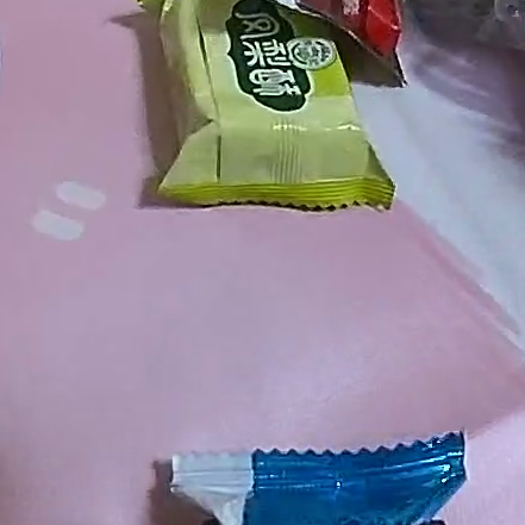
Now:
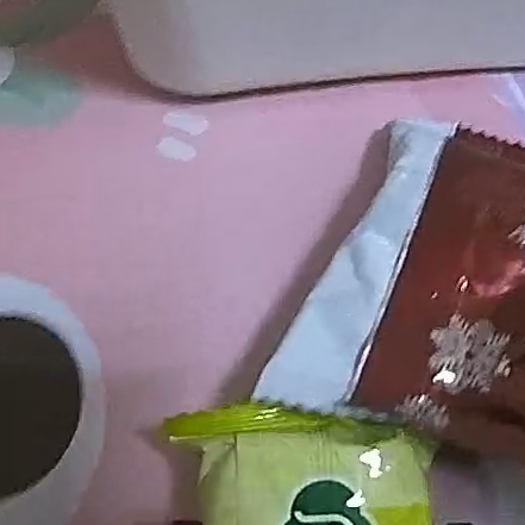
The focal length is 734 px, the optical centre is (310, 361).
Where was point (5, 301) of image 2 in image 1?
out of view
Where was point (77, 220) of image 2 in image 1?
out of view
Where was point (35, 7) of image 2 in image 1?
out of view
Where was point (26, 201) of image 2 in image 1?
out of view
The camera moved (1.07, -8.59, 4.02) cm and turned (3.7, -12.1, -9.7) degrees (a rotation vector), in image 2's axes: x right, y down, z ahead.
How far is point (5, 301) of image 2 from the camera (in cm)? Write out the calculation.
In image 1: out of view, so can't triangulate
Depth by eye ≈ 15.0 cm
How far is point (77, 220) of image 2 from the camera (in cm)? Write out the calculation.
In image 1: out of view, so can't triangulate
Depth by eye ≈ 15.9 cm
